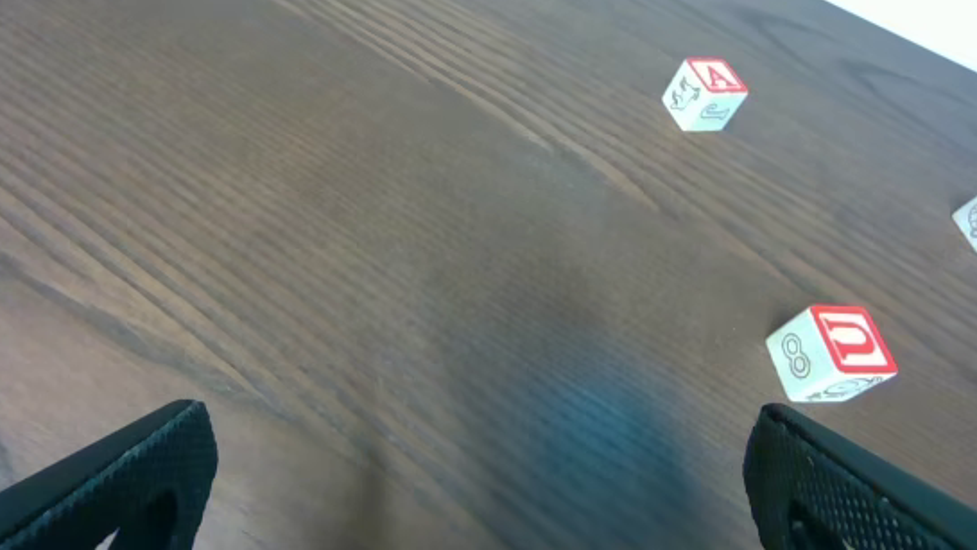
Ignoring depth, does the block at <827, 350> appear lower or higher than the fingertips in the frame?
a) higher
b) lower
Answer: a) higher
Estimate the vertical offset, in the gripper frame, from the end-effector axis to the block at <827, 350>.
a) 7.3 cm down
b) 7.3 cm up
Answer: a) 7.3 cm down
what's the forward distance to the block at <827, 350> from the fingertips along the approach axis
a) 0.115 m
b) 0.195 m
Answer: a) 0.115 m
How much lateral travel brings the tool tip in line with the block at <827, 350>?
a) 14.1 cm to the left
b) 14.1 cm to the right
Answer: b) 14.1 cm to the right
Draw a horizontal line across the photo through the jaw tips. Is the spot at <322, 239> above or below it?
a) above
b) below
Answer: a) above
